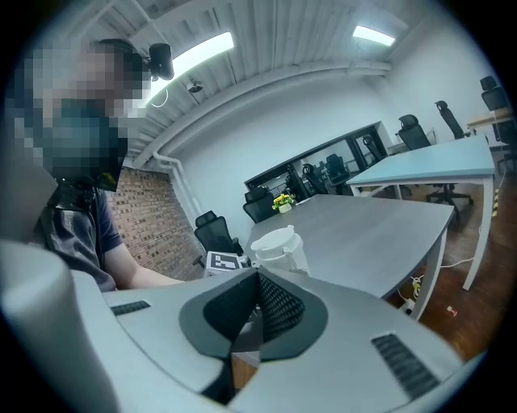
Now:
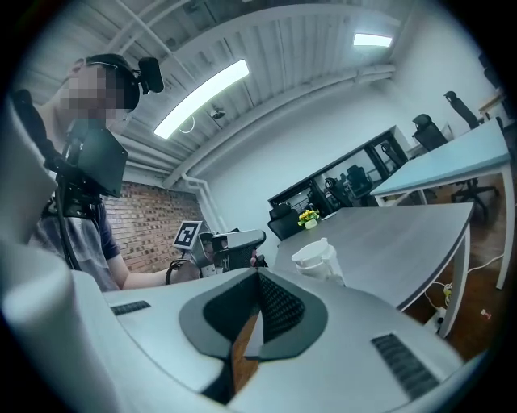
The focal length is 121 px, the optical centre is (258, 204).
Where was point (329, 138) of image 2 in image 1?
[311, 124]
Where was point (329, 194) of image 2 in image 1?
[306, 180]
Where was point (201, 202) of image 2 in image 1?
[174, 183]
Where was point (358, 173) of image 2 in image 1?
[336, 162]
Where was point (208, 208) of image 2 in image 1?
[182, 189]
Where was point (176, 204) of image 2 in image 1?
[147, 185]
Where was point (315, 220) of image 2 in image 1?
[289, 205]
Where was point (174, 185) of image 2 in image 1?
[145, 164]
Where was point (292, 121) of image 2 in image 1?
[275, 102]
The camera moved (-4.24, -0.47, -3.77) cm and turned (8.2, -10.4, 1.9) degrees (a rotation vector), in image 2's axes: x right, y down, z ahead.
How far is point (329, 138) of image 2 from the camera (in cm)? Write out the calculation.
Match in image 1: (311, 124)
Lens distortion: too large to triangulate
Depth ≈ 195.1 cm
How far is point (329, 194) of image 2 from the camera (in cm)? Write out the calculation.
Match in image 1: (306, 180)
Lens distortion: too large to triangulate
Depth ≈ 217.2 cm
